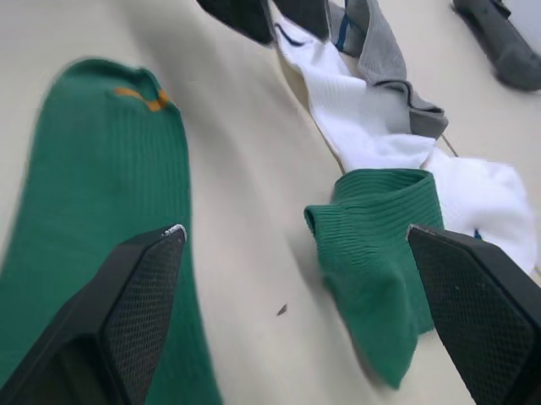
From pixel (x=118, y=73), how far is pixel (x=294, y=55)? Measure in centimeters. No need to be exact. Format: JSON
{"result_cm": 14}

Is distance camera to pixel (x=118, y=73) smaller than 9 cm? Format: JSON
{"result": false}

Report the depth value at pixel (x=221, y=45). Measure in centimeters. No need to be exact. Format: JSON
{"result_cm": 26}

